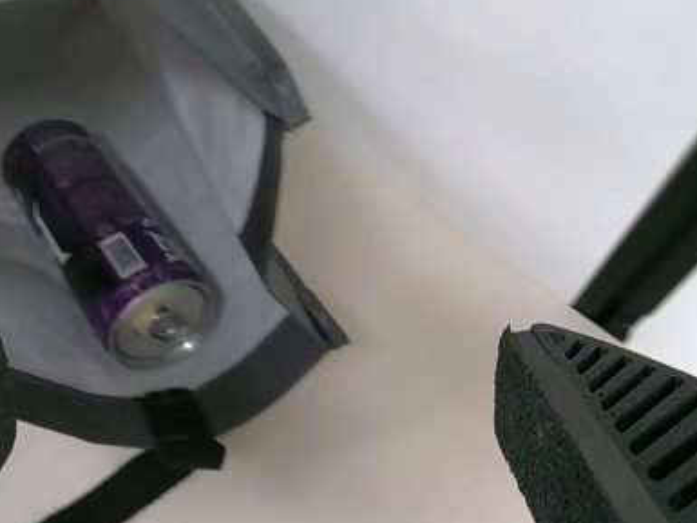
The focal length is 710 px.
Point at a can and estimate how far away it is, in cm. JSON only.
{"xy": [145, 299], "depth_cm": 31.4}
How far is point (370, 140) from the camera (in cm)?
49.4
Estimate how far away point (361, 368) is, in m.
0.407
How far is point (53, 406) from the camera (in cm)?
28.7
